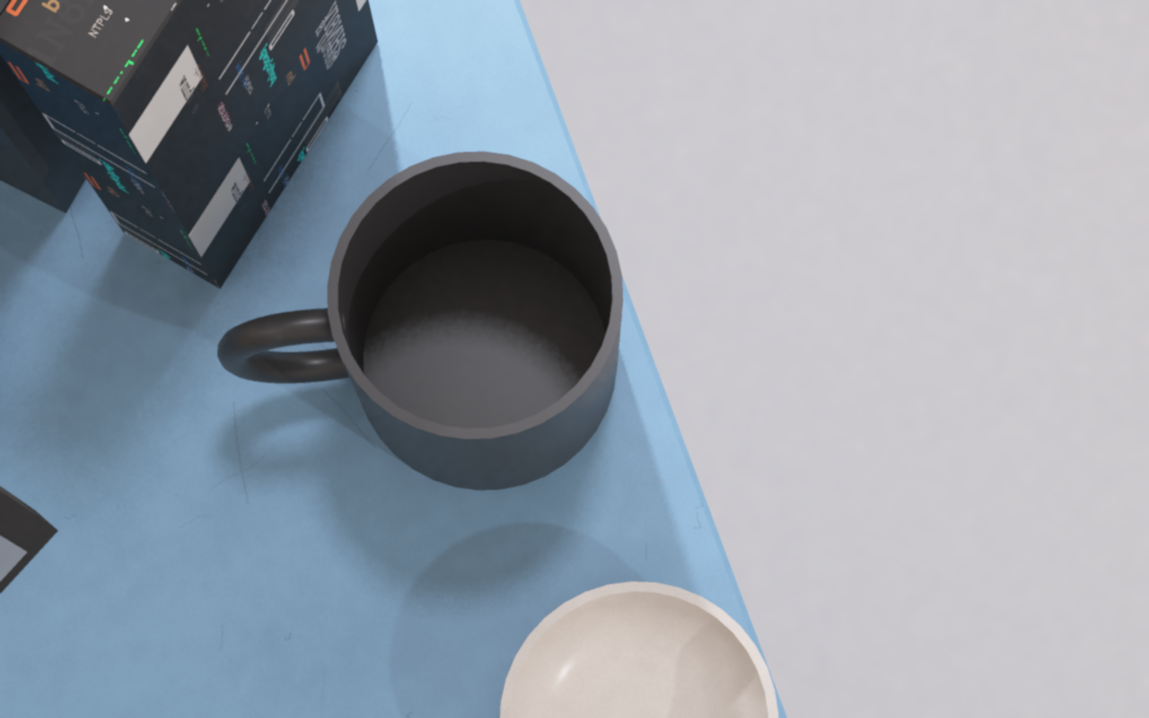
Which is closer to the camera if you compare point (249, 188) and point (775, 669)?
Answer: point (249, 188)
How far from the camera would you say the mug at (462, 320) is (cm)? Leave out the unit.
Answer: 77.5
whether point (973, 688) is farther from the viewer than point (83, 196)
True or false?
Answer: true
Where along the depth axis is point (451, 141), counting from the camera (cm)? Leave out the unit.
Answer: 79.2
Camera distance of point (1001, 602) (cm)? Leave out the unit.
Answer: 161.7
